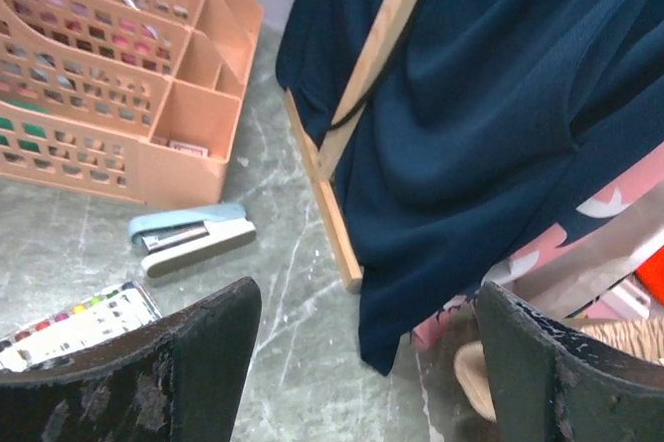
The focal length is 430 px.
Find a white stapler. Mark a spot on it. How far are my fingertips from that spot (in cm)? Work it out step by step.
Where the fingertips would meet: pixel (367, 286), depth ≈ 14.9 cm
White stapler: pixel (182, 237), depth ≈ 38.3 cm
Forward = object depth - fingertip depth = 38.3 - 14.9 = 23.4 cm
Right of the fingertips ≈ -17.5 cm
Down from the fingertips ≈ -1.6 cm
Straight-line distance = √(forward² + right² + down²) = √(23.4² + (-17.5)² + (-1.6)²) = 29.3 cm
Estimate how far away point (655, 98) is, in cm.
19.1
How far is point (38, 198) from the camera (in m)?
0.373
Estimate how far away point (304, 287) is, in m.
0.434
